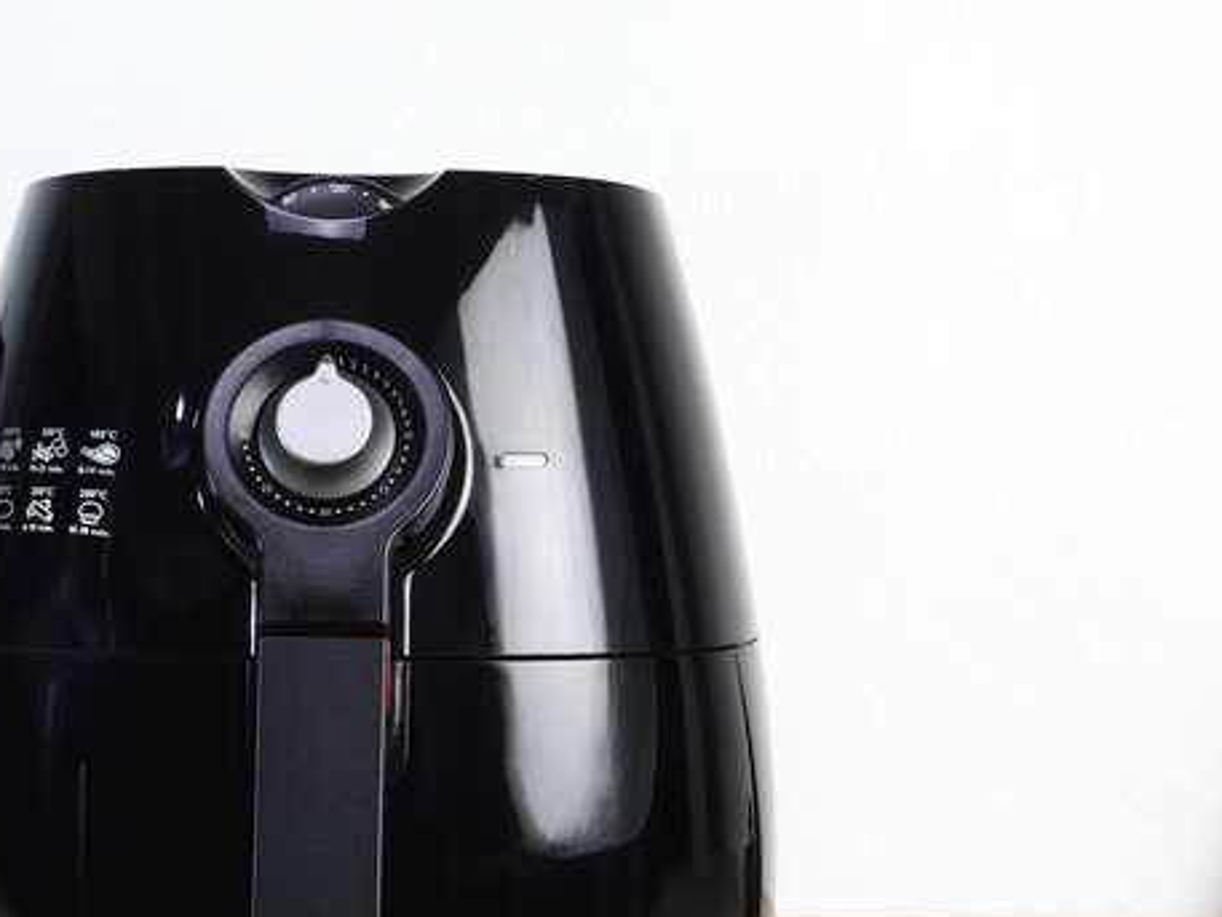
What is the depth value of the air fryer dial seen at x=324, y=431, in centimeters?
It's about 92.5 cm away.
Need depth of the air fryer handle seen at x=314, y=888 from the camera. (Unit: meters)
0.909 m from the camera.
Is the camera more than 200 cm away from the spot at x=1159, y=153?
no
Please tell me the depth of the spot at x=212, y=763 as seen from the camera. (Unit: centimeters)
Roughly 92.7 cm from the viewpoint.
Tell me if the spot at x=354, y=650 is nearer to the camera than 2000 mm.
yes
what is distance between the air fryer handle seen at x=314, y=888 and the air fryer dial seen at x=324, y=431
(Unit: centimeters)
I get 14.2 cm.
